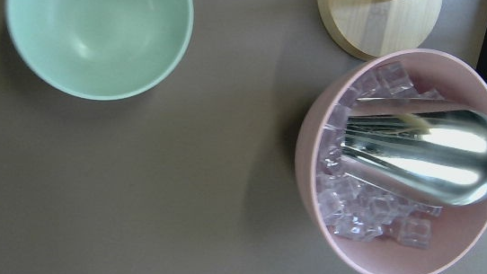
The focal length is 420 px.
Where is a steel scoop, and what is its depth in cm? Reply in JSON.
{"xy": [434, 152], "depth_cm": 35.5}
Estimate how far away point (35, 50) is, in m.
0.33
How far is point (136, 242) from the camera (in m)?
0.39
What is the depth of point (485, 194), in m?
0.37
